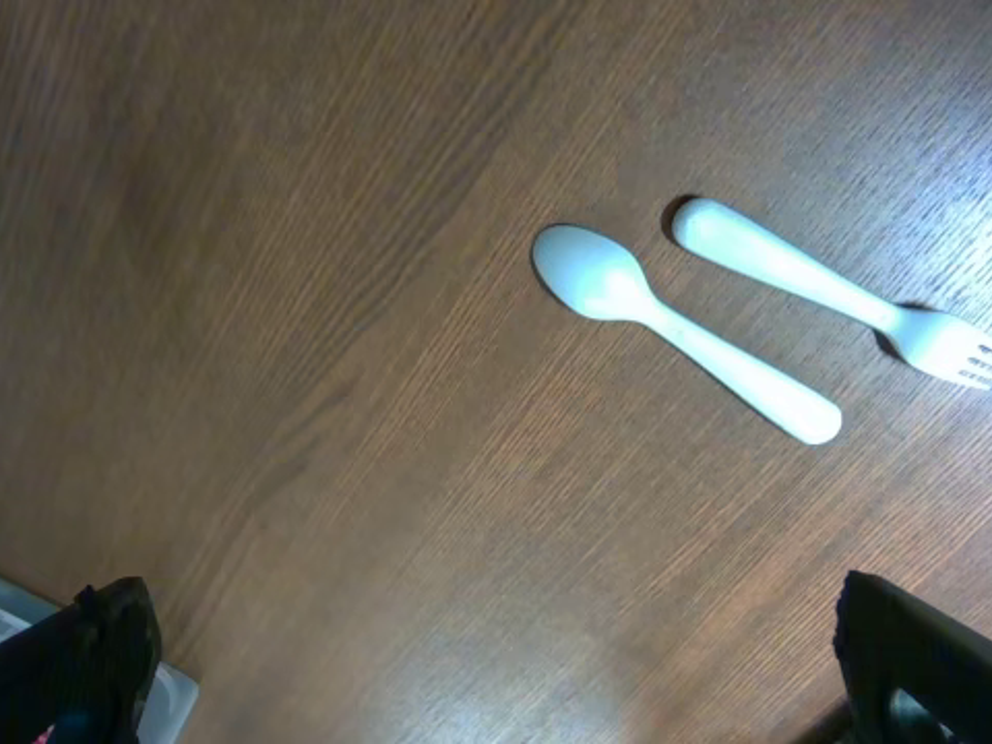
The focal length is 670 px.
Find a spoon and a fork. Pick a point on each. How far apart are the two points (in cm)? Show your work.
Spoon: at (590, 269), depth ≈ 28.2 cm
Fork: at (943, 344), depth ≈ 27.7 cm
Gap in the image plane ≈ 15.0 cm
Depth gap = 28.2 - 27.7 = 0.5 cm
Total distance = √(gap in the image plane² + depth gap²) = √(15.0² + 0.5²) = 15.0 cm
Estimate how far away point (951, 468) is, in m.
0.306
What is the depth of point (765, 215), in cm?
27.7
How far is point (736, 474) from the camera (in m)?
0.318
